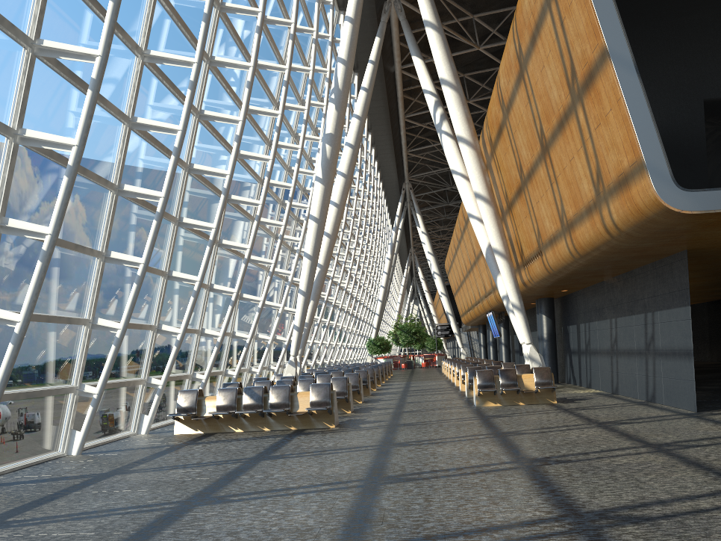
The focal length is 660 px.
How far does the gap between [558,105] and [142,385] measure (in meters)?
9.60

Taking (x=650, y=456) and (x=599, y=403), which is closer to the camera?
(x=650, y=456)

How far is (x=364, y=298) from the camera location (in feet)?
150

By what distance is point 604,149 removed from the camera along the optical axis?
33.9ft

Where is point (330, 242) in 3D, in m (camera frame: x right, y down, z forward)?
(-1.03, -0.93, 22.66)

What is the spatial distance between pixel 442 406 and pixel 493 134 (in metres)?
7.40

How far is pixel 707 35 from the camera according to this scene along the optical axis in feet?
49.5

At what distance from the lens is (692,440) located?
8788mm

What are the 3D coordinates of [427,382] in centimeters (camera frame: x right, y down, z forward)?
(289, 486, 2816)

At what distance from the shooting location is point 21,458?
944cm

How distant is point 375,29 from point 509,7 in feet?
28.3

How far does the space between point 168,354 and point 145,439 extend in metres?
2.64

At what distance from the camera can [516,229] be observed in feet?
61.8

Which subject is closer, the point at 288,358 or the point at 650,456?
the point at 650,456

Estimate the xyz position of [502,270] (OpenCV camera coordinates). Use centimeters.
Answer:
(427, 3, 1991)

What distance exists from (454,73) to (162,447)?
44.3 ft

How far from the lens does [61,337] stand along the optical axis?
1006 centimetres

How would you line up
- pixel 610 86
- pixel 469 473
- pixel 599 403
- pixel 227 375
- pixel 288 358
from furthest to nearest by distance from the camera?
pixel 288 358, pixel 227 375, pixel 599 403, pixel 610 86, pixel 469 473

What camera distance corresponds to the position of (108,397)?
11.9 metres

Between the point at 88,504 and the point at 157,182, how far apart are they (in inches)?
287

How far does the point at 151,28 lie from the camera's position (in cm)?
1131

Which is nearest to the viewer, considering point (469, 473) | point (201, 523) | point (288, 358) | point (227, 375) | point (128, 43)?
point (201, 523)

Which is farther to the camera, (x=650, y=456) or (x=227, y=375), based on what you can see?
(x=227, y=375)
